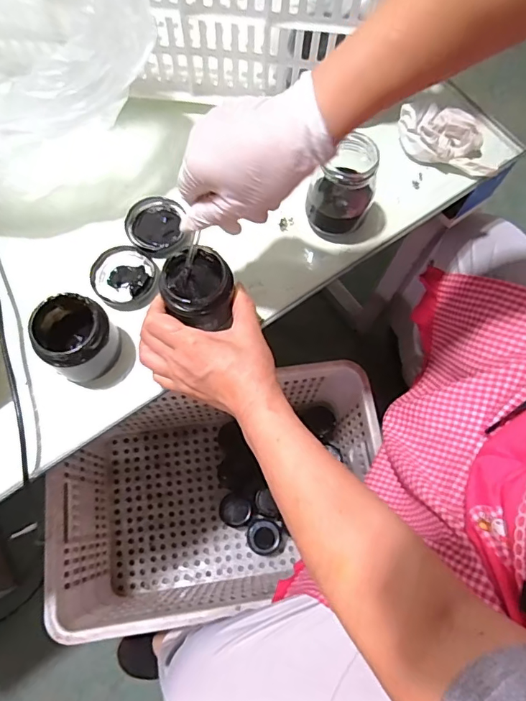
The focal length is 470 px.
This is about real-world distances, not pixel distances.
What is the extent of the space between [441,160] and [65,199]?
42.3 centimetres

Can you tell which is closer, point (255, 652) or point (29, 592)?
point (255, 652)

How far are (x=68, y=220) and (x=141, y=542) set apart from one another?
68.2 centimetres

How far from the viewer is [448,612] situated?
0.270 meters

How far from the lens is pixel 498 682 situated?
0.219 m

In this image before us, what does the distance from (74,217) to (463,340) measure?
51.6 cm

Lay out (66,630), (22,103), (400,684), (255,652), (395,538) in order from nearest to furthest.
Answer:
(400,684)
(395,538)
(22,103)
(255,652)
(66,630)

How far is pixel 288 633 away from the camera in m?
0.486

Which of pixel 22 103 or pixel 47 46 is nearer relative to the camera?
pixel 22 103

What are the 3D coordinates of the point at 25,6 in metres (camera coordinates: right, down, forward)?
(-0.234, -0.339, 0.466)

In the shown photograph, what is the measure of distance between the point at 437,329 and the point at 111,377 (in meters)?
0.498

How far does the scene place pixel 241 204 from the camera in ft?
1.090

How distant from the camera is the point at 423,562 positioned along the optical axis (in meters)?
0.296

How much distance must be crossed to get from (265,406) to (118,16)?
351 mm

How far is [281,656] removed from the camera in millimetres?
477

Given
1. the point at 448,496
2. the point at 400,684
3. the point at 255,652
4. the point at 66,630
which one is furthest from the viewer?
the point at 66,630

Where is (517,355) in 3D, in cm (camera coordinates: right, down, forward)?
(30.8, 0.7, 57.2)

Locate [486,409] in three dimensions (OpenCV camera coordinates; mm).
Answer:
(274, 73, 580)

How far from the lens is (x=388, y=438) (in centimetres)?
68.2

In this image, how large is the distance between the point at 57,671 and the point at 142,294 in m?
0.833

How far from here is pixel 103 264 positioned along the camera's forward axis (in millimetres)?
486

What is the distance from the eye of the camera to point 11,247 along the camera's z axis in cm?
49.8

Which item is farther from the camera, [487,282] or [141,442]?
[141,442]
